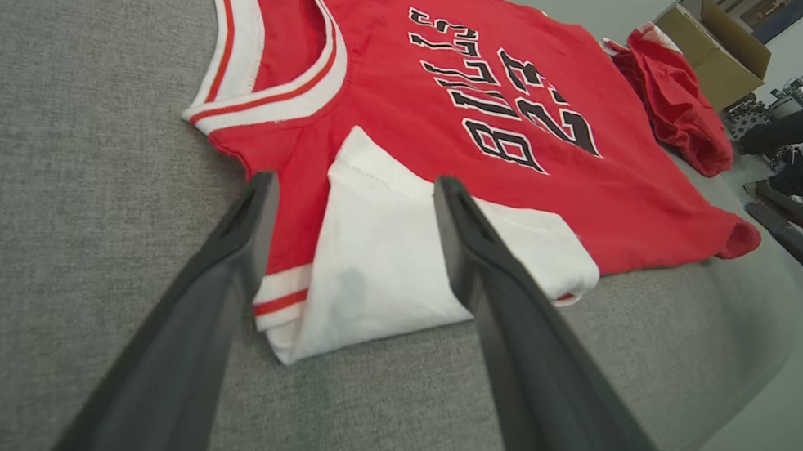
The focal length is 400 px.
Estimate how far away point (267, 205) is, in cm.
9.4
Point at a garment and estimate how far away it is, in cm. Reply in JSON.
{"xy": [650, 61], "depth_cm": 40.1}
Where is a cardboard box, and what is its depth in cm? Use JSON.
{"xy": [726, 55], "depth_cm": 91.9}
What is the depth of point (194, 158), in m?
0.14
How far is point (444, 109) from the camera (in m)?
0.22
